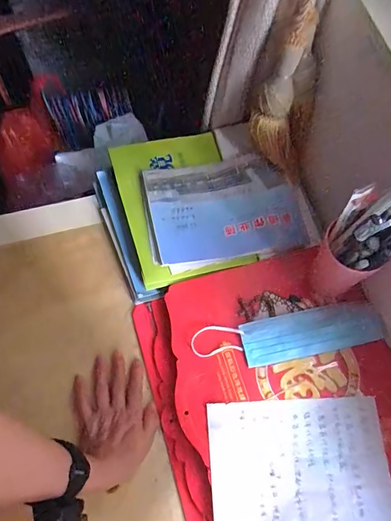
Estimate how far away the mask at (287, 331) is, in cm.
49.3
